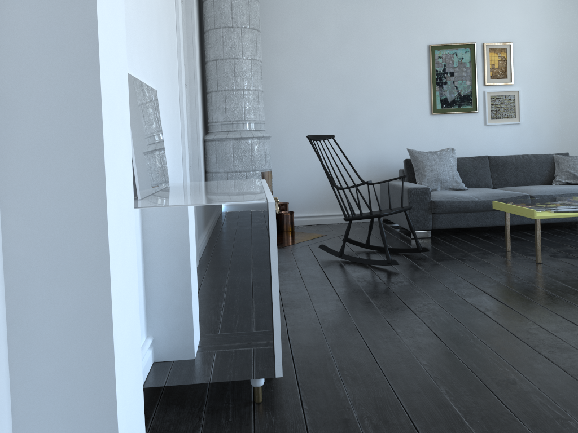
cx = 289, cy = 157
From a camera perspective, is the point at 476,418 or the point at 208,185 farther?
the point at 208,185

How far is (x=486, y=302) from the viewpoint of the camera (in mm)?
2776

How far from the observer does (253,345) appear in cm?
171

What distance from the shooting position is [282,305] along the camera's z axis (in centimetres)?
292

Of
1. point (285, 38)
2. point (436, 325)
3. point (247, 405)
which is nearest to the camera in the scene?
point (247, 405)

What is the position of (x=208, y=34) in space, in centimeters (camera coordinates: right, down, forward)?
(-82, -126, 510)

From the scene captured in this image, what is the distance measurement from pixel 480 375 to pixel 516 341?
41 cm

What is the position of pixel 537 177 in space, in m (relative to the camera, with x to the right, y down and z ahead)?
(2.73, 0.22, 5.45)

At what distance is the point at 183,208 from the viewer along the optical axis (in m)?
1.68

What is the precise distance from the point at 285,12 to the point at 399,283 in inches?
140

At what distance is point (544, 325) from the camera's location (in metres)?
2.41

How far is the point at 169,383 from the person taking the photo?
1692mm

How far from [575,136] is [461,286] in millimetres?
3840

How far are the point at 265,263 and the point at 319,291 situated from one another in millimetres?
1499

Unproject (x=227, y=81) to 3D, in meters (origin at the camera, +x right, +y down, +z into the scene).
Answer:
(-0.62, -0.76, 5.01)

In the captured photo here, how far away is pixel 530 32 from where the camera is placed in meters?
5.88

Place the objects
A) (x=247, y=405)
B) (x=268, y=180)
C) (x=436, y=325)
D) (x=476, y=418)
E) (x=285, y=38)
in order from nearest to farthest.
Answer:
(x=476, y=418) < (x=247, y=405) < (x=436, y=325) < (x=268, y=180) < (x=285, y=38)

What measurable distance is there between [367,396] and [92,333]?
1192 mm

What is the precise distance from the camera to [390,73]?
576 centimetres

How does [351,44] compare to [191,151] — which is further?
[351,44]

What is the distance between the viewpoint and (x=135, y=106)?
2049 mm

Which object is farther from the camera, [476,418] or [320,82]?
[320,82]

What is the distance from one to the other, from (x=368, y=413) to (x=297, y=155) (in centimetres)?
411
